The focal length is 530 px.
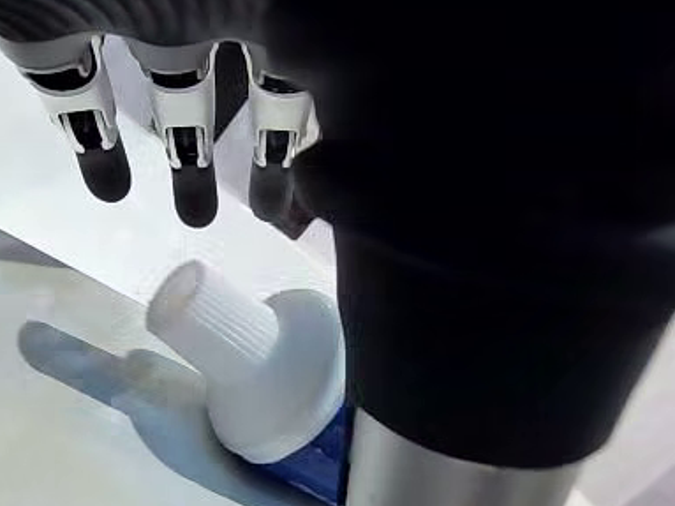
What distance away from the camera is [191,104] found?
0.500 feet

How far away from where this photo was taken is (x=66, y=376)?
0.084m

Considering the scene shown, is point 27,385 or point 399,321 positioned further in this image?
point 27,385

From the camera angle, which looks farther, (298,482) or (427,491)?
(298,482)

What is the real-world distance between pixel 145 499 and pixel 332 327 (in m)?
0.053

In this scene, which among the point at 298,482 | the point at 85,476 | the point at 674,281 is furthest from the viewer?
the point at 298,482

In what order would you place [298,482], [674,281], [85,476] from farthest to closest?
1. [298,482]
2. [85,476]
3. [674,281]

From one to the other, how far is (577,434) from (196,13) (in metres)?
0.067

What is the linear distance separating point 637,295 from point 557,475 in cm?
2.6

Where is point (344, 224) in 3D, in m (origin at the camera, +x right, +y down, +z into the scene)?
(0.001, -0.003, 0.059)

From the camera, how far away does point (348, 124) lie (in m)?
0.054

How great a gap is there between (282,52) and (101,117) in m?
0.103

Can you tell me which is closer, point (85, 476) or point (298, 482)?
point (85, 476)

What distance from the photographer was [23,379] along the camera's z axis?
3.08 inches

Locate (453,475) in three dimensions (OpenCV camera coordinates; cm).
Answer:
(1.3, 2.5, 6.1)

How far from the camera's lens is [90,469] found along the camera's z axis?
0.249 feet

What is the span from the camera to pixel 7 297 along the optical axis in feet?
0.284

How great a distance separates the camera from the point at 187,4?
6.4 cm

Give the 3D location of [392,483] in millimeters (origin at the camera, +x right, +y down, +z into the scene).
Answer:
(7, 29, 66)

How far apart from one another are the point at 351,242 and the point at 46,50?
0.064 m

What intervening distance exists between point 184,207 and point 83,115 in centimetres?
3.6

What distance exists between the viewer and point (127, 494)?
0.074 metres

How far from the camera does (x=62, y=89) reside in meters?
0.118
